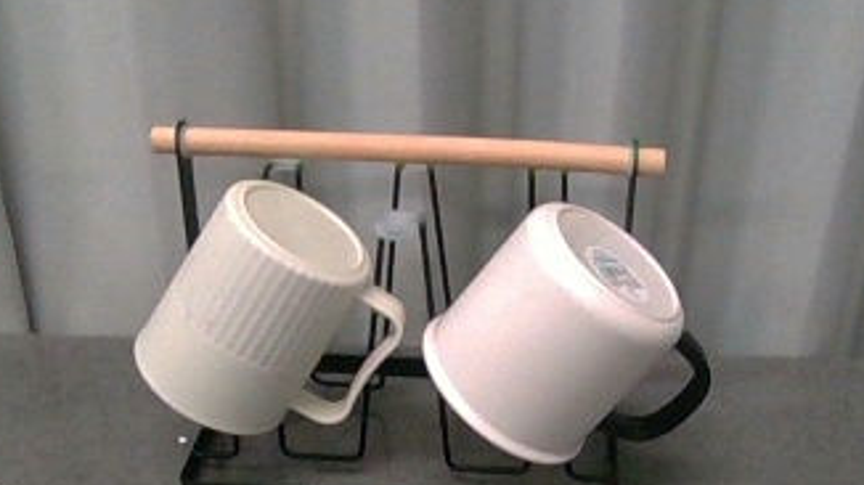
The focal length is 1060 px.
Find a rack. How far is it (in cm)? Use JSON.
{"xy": [303, 467], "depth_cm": 57.1}
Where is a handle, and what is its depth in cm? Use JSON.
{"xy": [322, 409], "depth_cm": 53.1}
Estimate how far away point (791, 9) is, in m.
0.604
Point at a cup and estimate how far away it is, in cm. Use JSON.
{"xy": [245, 322], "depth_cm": 46.9}
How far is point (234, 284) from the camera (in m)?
0.464
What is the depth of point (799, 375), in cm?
67.6
